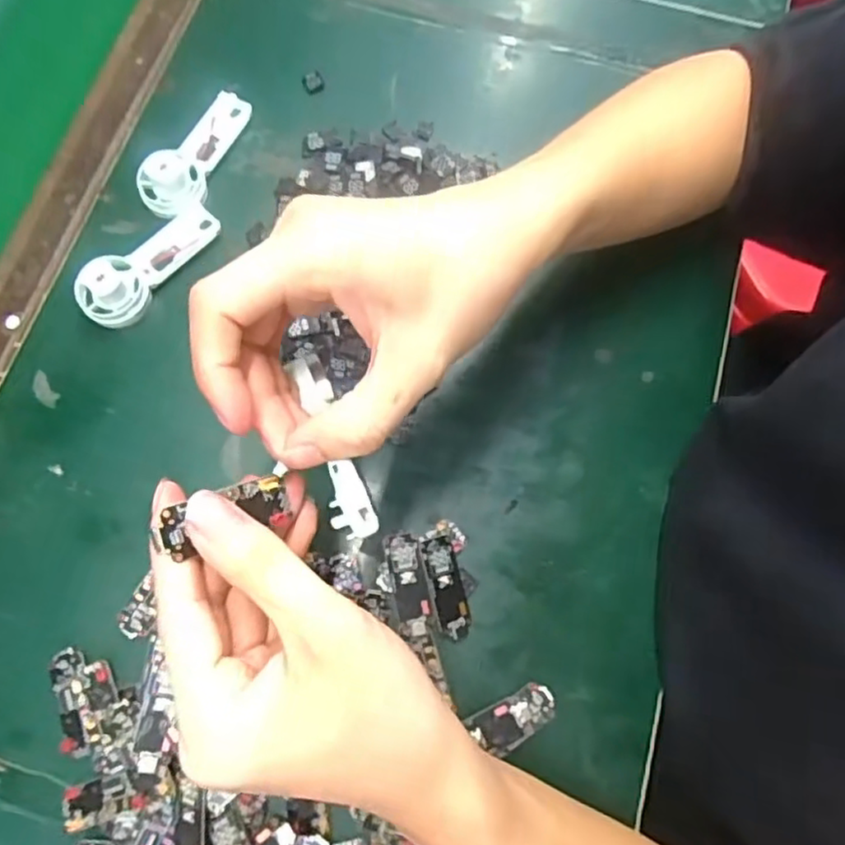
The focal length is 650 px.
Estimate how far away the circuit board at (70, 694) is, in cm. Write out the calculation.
Edges: (67, 647), (69, 755)
Actual span ≈ 5.4 cm
Span in pixels = √((69 − 67)² + (755 − 647)²) = 108 px
Depth = focal length × actual span / span in pixels = 650 × 5.4 / 108 = 32.5 cm
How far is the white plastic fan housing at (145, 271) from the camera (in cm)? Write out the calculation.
Edges: (201, 205), (90, 321)
Actual span ≈ 9.4 cm
Span in pixels = √((201 − 90)² + (321 − 205)²) = 161 px
Depth = focal length × actual span / span in pixels = 650 × 9.4 / 161 = 38.0 cm
